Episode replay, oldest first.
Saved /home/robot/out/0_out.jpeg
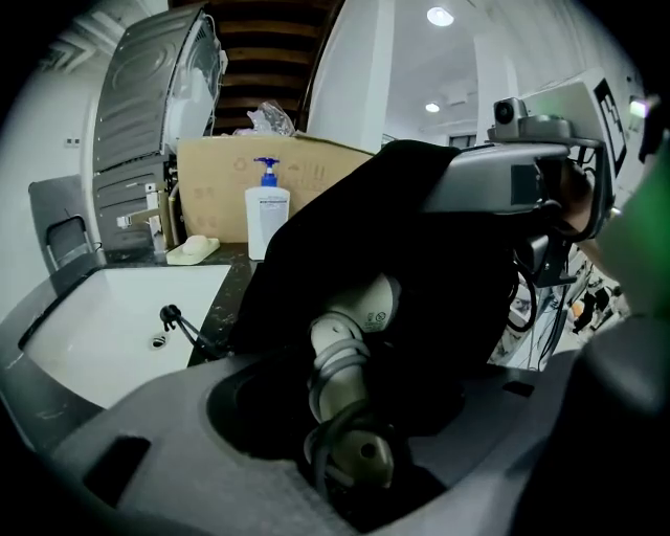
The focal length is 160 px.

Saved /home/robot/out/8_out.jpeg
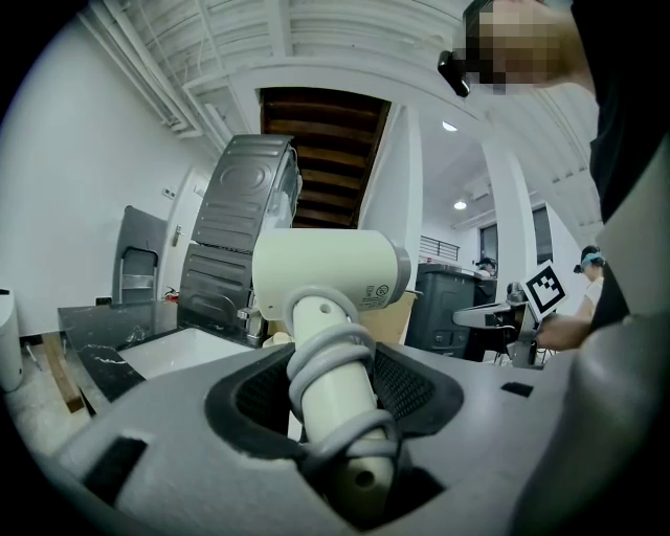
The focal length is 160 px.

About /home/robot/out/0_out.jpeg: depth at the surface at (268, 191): 26.6 centimeters
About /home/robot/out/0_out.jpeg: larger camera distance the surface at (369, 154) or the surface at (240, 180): the surface at (369, 154)
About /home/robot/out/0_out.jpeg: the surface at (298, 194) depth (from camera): 36.7 centimeters
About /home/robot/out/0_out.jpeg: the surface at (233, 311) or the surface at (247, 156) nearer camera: the surface at (233, 311)
